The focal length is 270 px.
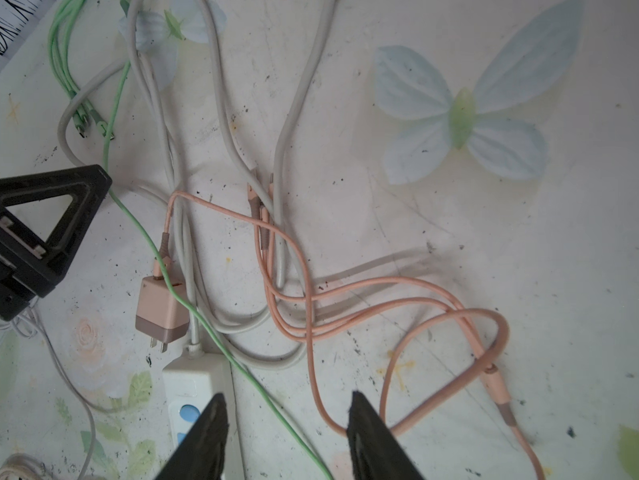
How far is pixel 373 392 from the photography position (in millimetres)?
194

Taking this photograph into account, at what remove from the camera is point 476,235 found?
0.579ft

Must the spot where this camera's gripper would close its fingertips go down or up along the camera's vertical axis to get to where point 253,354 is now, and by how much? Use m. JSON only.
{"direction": "down", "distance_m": 0.036}

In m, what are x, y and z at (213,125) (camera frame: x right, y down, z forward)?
(-0.090, -0.089, 0.220)

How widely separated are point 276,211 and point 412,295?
0.108 m

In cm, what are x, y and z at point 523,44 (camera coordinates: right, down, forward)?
(11.0, -10.0, 16.9)

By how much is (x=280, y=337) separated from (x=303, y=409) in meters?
0.056

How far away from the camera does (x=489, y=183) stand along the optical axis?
17.4cm

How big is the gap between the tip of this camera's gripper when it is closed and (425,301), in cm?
11.1

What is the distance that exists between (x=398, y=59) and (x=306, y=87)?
0.061 m

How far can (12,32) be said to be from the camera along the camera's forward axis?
30.4 cm

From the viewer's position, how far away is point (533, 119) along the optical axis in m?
0.169

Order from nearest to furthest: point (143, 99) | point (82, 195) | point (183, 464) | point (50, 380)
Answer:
point (183, 464)
point (82, 195)
point (143, 99)
point (50, 380)

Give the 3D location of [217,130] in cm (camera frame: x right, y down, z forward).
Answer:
(-8.6, -8.5, 21.9)

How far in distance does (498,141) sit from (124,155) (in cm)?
30.5

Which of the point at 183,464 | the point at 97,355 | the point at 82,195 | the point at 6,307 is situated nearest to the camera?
the point at 183,464

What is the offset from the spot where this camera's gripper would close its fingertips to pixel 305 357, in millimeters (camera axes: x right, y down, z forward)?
(1, 31, 115)

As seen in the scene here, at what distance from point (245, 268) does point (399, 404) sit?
0.148 metres

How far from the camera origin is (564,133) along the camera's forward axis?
0.166 meters

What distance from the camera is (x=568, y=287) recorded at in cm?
16.7

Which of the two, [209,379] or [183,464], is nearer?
[183,464]

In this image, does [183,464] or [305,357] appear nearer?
[183,464]

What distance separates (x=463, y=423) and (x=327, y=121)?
209 mm

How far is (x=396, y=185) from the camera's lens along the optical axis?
7.34 inches

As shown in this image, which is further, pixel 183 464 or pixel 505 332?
pixel 505 332

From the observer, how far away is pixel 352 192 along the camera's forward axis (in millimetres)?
194

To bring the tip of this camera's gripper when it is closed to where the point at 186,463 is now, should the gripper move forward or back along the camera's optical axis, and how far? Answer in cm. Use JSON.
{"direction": "back", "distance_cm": 3.3}
